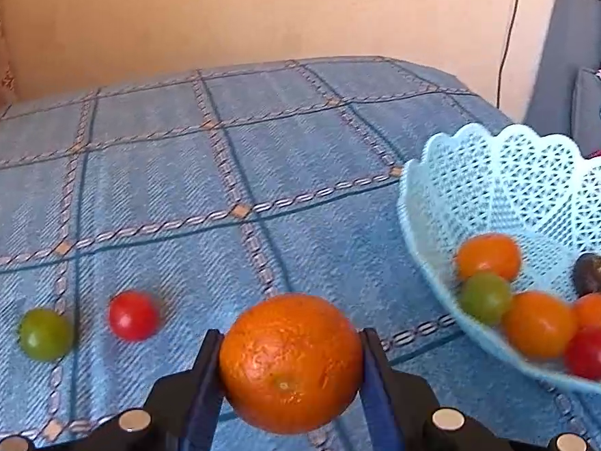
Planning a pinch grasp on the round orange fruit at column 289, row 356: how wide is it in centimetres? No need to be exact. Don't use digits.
four centimetres

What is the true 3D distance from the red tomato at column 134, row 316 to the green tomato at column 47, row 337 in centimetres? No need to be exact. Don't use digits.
five centimetres

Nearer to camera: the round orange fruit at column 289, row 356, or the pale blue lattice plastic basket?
the round orange fruit

